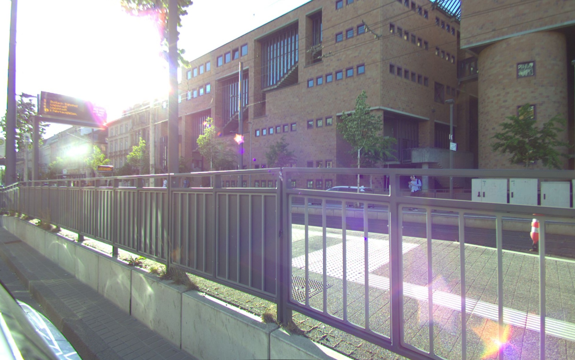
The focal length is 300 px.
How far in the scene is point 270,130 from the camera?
38.3 m

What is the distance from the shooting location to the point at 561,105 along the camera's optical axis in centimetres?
2264

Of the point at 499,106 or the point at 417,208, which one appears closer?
the point at 417,208

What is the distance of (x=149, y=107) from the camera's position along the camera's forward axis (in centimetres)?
571

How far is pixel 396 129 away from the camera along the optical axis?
1224 inches

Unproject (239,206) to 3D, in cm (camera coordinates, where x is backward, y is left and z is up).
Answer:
(-1710, 250, -155)

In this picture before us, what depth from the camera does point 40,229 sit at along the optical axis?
231 inches

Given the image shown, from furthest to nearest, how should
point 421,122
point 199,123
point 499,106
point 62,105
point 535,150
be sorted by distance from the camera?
point 199,123 > point 421,122 > point 499,106 > point 535,150 > point 62,105

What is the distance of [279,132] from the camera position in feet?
117

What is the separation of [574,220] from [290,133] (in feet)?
90.6

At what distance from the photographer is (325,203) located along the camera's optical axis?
1667 centimetres

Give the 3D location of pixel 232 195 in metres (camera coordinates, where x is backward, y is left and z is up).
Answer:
(-21.76, 3.69, -1.15)

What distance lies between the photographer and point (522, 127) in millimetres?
18542

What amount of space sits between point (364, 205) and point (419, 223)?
15.2 ft

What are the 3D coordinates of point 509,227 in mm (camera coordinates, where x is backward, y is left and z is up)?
(-9008, -6833, -1428)

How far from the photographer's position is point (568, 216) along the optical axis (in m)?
10.2

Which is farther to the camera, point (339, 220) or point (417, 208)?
point (417, 208)

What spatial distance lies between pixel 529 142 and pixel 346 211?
14.9m

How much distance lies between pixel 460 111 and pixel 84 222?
42.8m

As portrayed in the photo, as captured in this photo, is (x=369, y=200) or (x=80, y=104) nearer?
(x=80, y=104)

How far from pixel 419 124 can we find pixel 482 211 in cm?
2394

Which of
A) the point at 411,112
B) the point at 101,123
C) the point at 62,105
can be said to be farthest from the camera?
the point at 411,112

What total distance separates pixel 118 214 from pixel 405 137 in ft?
107
